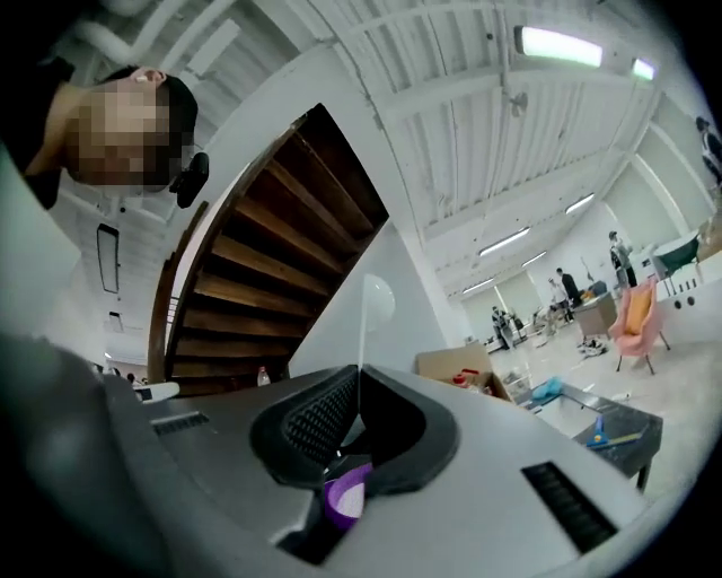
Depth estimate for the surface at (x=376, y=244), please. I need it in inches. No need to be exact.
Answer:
71
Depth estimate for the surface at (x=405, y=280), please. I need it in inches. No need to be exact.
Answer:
63
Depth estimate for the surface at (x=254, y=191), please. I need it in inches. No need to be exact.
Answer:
33
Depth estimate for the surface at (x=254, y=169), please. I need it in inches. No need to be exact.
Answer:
28
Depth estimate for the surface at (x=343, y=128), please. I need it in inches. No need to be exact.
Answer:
31
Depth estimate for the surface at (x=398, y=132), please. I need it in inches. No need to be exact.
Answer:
42
